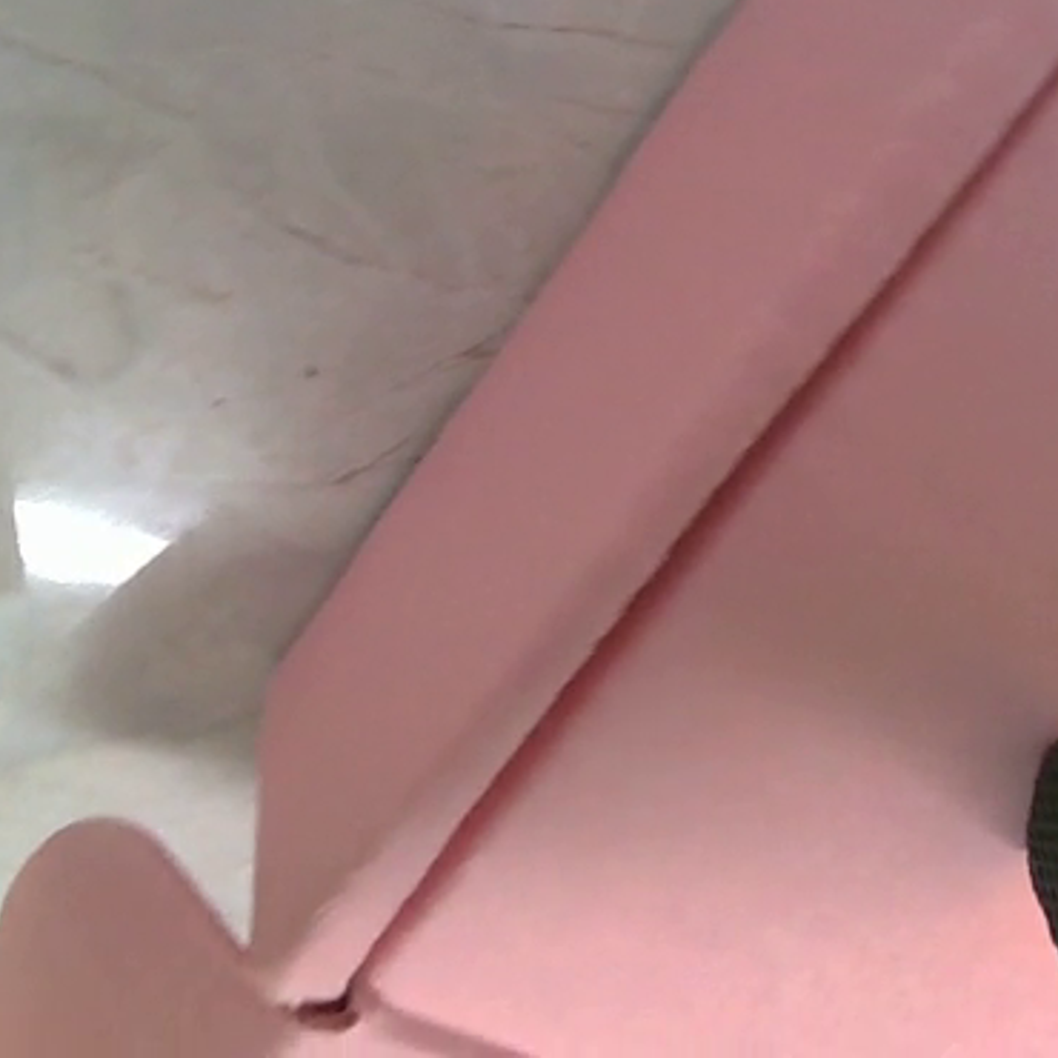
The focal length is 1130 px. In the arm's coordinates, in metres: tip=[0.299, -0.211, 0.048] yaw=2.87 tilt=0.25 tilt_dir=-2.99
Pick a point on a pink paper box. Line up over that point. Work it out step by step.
Pink paper box: pixel (936, 427)
Spot straight below the gripper: (476, 800)
Error right in the image ≈ 0.032 m
Error up in the image ≈ 0.034 m
Image right, in the arm's axes = (cos(yaw), sin(yaw)) = (cos(2.87), sin(2.87)) = (-0.963, 0.268)
Image up, in the arm's axes = (-sin(yaw), cos(yaw)) = (-0.268, -0.963)
Move = error right · image right + error up · image up = 0.032 · (-0.963, 0.268) + 0.034 · (-0.268, -0.963) = (-0.040, -0.024) m
Goal = tip + move = (0.299, -0.211) + (-0.040, -0.024) = (0.259, -0.235) m
Distance to move = √((-0.040)² + (-0.024)²) = 0.047 m
Lined up already (within 0.02 m)? 0.047 ≥ 0.02, so no
